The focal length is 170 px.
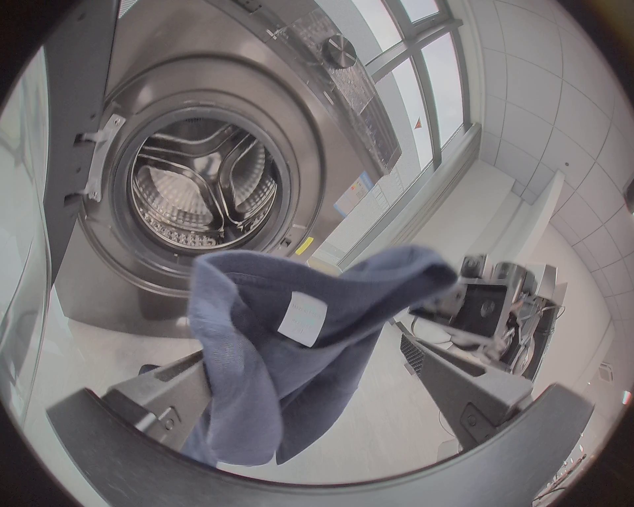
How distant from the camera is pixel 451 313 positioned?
4.71 inches

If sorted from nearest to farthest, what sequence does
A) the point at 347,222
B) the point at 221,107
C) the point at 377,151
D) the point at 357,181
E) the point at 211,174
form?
the point at 221,107 < the point at 377,151 < the point at 357,181 < the point at 211,174 < the point at 347,222

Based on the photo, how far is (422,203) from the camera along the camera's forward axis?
1.75 meters

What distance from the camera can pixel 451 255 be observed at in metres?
1.99

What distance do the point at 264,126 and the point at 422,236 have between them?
8.450 ft

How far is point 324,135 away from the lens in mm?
265

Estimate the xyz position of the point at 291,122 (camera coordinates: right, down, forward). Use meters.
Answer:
(-0.041, -0.208, 0.232)

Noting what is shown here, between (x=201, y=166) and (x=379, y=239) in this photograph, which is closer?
(x=201, y=166)

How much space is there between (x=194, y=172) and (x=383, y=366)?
1.65 meters

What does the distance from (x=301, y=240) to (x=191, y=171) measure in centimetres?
39.2

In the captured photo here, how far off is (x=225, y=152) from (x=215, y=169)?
0.06 metres

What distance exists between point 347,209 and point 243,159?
36.5 centimetres

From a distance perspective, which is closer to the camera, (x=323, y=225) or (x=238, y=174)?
(x=323, y=225)

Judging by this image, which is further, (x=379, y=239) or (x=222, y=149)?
(x=379, y=239)

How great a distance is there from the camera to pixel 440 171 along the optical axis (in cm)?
167.1

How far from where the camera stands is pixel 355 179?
36.3cm

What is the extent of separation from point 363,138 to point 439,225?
247.7 cm

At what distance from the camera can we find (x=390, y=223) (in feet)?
6.19

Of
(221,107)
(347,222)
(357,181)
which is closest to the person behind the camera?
(221,107)

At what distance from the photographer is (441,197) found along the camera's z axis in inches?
77.56

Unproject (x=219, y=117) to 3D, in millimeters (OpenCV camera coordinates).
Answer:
(-132, -185, 176)

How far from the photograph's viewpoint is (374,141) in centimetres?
30.6

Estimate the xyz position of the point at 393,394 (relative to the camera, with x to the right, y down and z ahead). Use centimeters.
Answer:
(54.3, 100.3, 93.7)
